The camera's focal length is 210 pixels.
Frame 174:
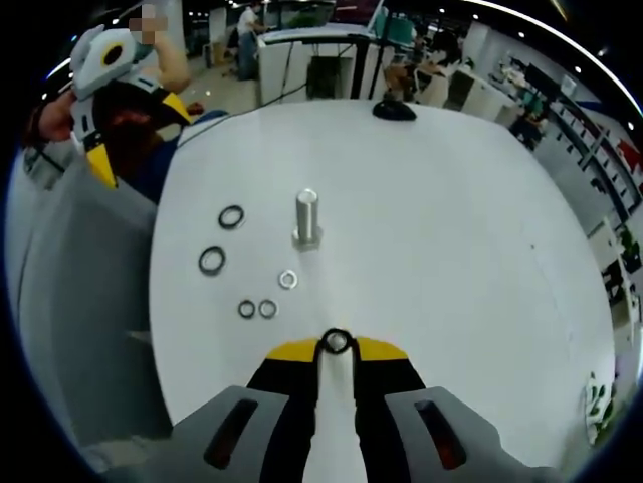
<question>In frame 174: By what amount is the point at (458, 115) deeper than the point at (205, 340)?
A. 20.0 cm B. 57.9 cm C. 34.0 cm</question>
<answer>C. 34.0 cm</answer>
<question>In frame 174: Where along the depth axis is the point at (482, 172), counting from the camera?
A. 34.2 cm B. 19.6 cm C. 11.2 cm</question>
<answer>A. 34.2 cm</answer>
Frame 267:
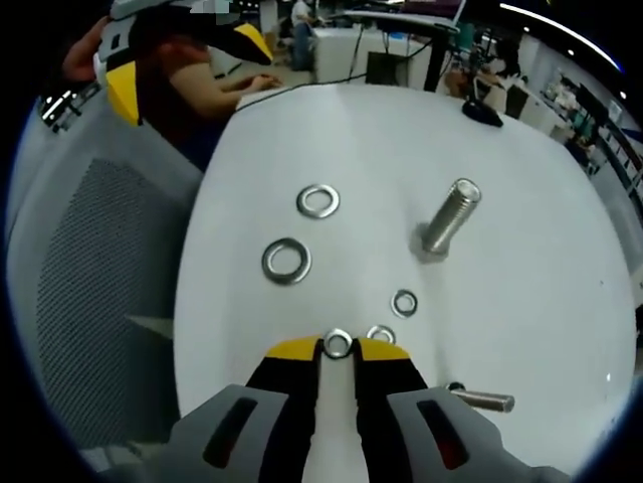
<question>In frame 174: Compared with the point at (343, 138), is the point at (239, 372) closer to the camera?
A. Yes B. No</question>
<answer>A. Yes</answer>
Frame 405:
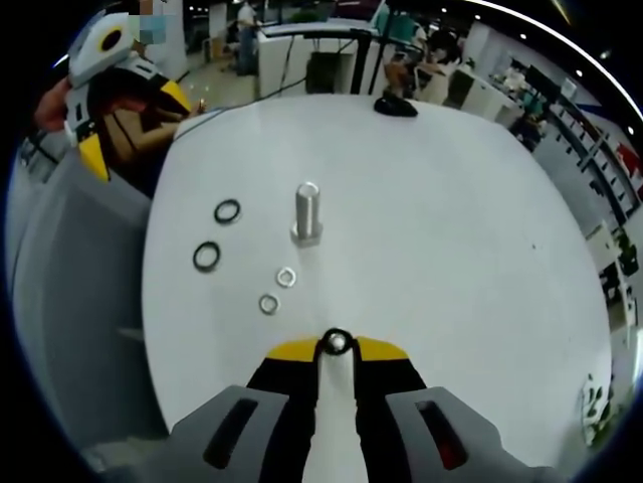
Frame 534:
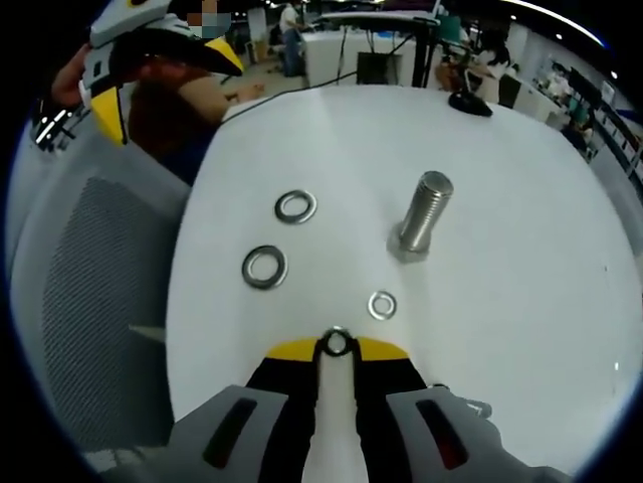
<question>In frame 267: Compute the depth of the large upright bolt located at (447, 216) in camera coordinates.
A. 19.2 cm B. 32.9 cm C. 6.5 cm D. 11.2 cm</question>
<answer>D. 11.2 cm</answer>
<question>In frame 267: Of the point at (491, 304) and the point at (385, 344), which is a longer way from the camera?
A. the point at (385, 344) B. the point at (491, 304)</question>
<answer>B. the point at (491, 304)</answer>
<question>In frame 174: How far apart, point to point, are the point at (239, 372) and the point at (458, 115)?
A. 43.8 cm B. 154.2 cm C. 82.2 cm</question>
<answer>C. 82.2 cm</answer>
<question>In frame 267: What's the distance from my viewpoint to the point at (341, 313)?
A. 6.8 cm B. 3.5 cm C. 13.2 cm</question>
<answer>C. 13.2 cm</answer>
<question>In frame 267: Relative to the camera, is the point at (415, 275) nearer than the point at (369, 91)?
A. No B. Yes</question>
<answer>B. Yes</answer>
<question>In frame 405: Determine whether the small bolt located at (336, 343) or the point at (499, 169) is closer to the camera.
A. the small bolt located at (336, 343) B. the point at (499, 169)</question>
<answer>A. the small bolt located at (336, 343)</answer>
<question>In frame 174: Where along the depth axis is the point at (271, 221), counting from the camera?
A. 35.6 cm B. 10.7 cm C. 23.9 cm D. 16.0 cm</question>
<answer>C. 23.9 cm</answer>
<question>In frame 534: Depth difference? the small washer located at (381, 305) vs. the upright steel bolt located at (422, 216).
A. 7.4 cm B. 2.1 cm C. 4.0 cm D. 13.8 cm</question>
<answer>B. 2.1 cm</answer>
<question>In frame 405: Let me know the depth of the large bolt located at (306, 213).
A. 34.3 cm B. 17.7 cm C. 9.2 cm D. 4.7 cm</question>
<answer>B. 17.7 cm</answer>
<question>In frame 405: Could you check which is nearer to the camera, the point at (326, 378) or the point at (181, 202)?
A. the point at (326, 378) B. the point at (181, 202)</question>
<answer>A. the point at (326, 378)</answer>
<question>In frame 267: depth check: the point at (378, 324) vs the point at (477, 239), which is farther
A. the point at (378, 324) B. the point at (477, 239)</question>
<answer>B. the point at (477, 239)</answer>
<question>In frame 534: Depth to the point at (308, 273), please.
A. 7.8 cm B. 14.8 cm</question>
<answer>B. 14.8 cm</answer>
